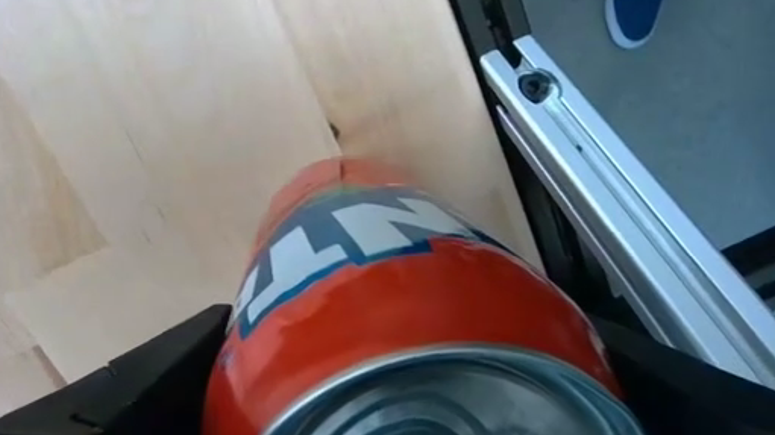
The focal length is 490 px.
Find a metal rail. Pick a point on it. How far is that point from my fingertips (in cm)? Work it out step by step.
Where the fingertips would meet: pixel (391, 328), depth ≈ 11.0 cm
Metal rail: pixel (631, 225), depth ≈ 13.7 cm
Ahead = object depth - fingertip depth = 13.7 - 11.0 = 2.7 cm
Right of the fingertips ≈ 7.0 cm
Down from the fingertips ≈ -2.4 cm
Total distance = √(ahead² + right² + down²) = √(2.7² + 7.0² + (-2.4)²) = 7.9 cm
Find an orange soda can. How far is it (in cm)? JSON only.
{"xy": [405, 343], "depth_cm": 5.6}
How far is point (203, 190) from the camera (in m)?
0.17
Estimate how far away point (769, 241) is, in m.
0.20
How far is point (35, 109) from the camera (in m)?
0.16
